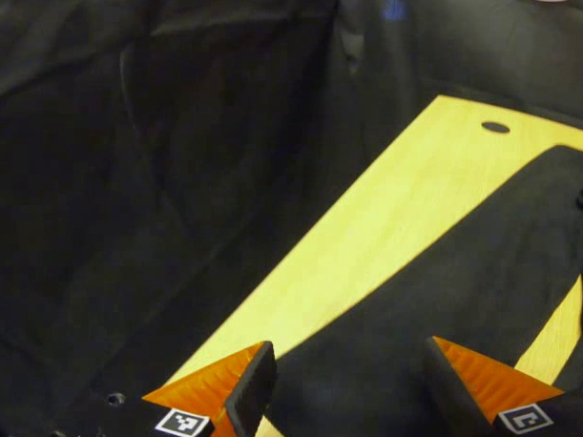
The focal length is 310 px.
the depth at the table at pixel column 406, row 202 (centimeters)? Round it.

approximately 27 cm

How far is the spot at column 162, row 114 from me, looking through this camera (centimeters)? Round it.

approximately 32 cm

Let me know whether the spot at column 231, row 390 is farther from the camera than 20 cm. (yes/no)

no

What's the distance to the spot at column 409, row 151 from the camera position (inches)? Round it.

approximately 14 in

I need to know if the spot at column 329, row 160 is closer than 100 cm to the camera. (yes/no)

yes

